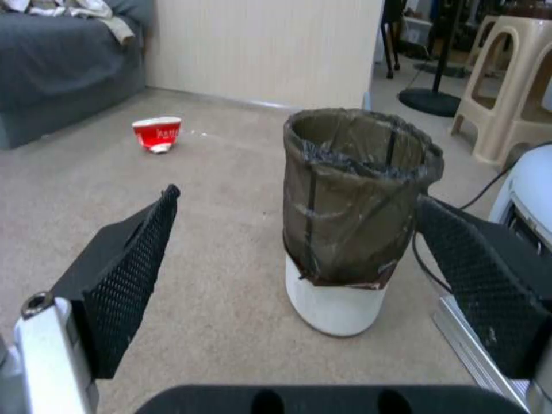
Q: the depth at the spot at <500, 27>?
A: Estimated at 1132 mm.
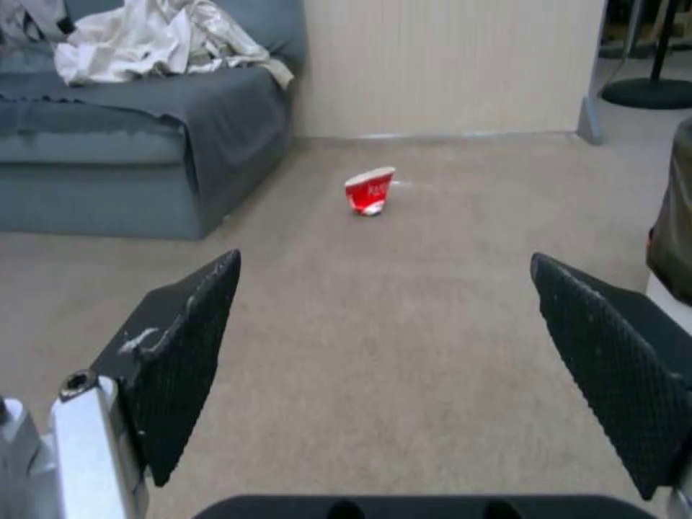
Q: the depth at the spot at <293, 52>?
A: Estimated at 1347 mm.
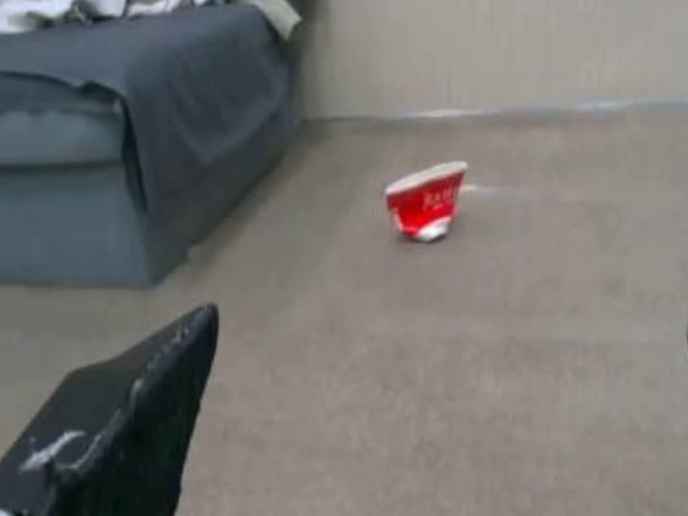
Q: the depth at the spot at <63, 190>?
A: Estimated at 926 mm.
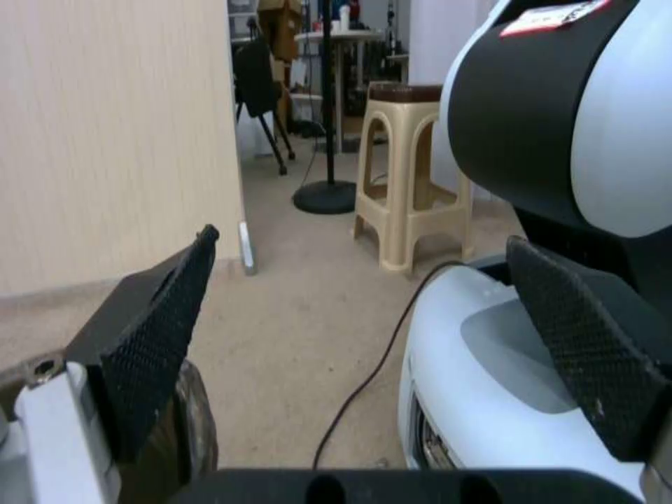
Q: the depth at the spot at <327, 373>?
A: Estimated at 777 mm.
